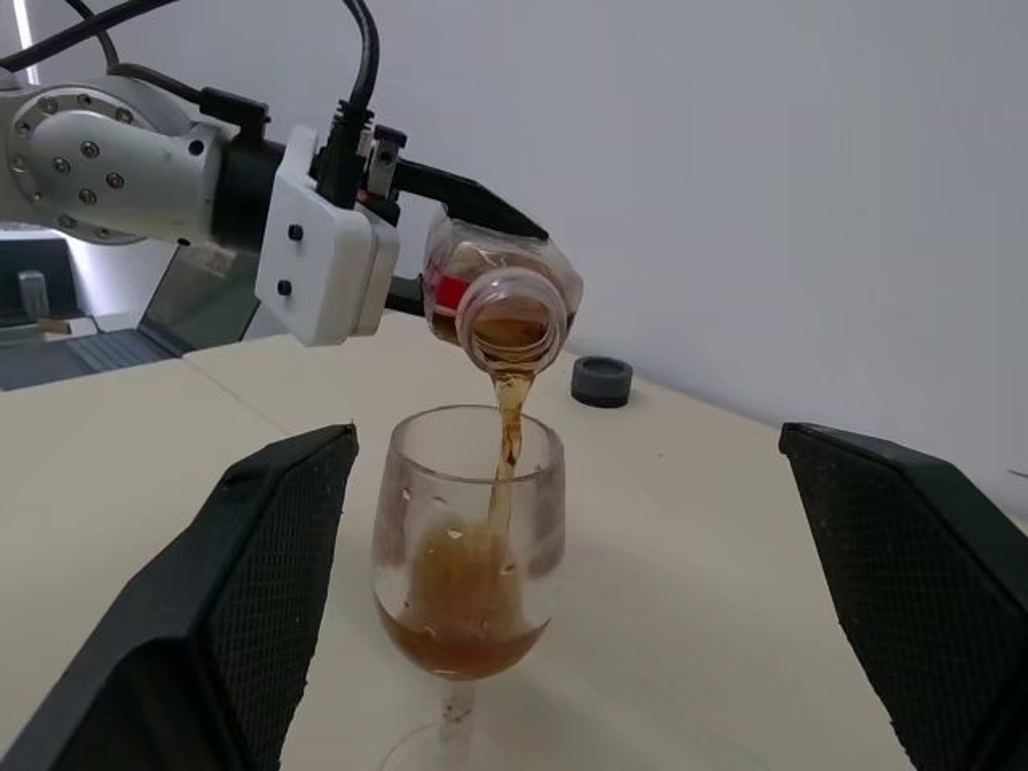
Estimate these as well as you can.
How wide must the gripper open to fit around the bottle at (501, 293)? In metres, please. 0.052
